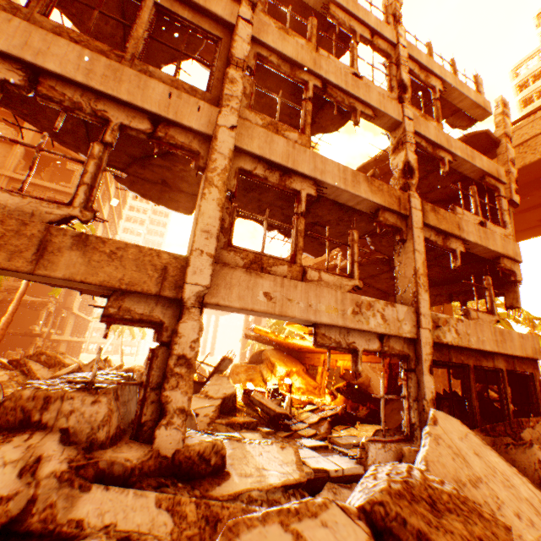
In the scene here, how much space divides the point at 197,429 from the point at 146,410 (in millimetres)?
2899

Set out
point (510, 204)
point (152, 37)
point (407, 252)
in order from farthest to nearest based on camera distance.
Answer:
point (510, 204) → point (407, 252) → point (152, 37)

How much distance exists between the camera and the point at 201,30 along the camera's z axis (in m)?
5.61

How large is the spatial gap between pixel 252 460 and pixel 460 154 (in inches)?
407

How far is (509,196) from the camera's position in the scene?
10.3m

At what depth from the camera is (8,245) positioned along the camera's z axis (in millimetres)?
3283

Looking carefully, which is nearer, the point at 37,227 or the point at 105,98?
the point at 37,227

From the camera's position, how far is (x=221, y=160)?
4770 millimetres

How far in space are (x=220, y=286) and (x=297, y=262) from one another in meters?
1.64

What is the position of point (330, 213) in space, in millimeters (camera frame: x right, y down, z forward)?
(1616, -1526, 7234)

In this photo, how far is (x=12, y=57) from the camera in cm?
383

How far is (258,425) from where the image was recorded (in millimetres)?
7738

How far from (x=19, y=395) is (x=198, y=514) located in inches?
95.1

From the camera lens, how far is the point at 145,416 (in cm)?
354

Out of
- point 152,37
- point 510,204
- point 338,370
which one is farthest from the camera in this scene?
point 338,370

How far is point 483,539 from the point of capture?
2.29 metres

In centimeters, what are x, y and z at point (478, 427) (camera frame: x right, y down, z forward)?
(441, 332, 573)

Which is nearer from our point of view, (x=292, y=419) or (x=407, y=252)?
(x=407, y=252)

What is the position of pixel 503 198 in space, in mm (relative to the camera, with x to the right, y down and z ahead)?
(8280, -2570, 9617)

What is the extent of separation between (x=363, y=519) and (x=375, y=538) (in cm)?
16

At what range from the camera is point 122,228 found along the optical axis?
64688mm

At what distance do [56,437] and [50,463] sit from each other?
33 cm

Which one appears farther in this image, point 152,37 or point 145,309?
point 152,37
